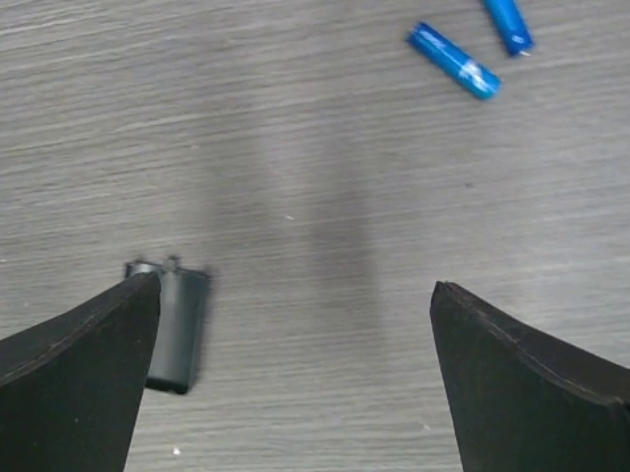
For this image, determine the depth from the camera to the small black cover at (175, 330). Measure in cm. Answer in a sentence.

Looking through the camera, the small black cover at (175, 330) is about 23.6cm away.

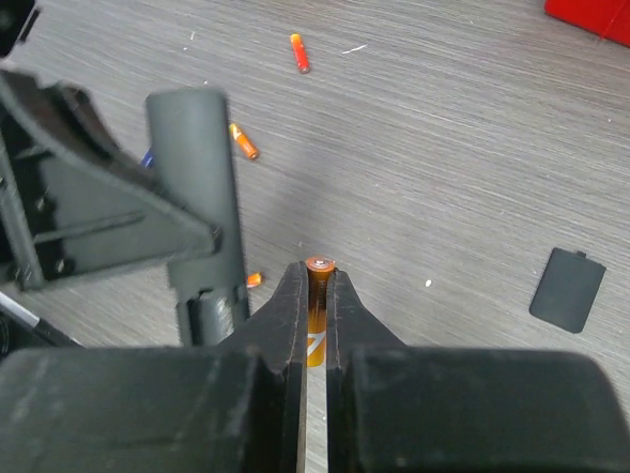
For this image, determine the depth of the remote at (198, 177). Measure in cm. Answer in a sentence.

Looking through the camera, the remote at (198, 177) is about 19.3cm away.

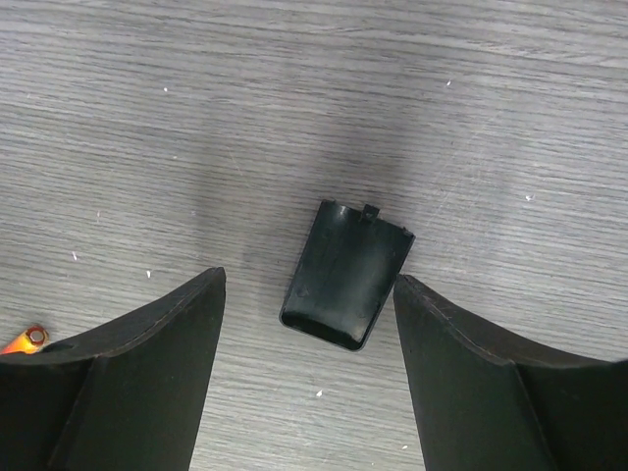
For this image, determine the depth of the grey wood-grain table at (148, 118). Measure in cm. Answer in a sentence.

Looking through the camera, the grey wood-grain table at (148, 118) is about 15.0cm away.

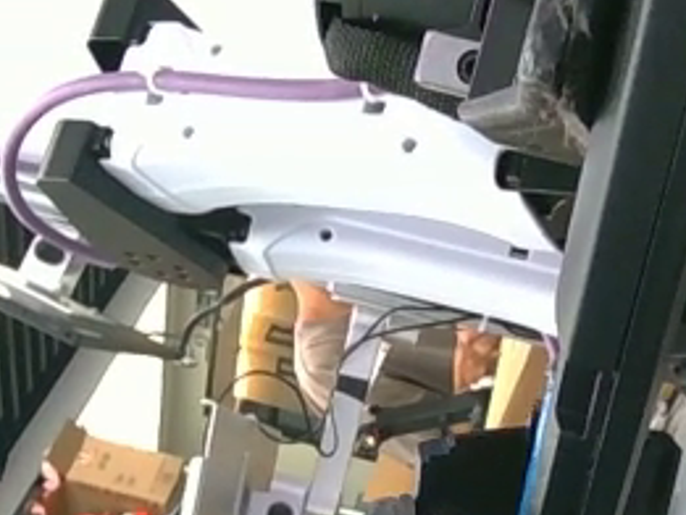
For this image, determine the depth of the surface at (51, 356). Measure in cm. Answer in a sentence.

Looking through the camera, the surface at (51, 356) is about 502.0cm away.

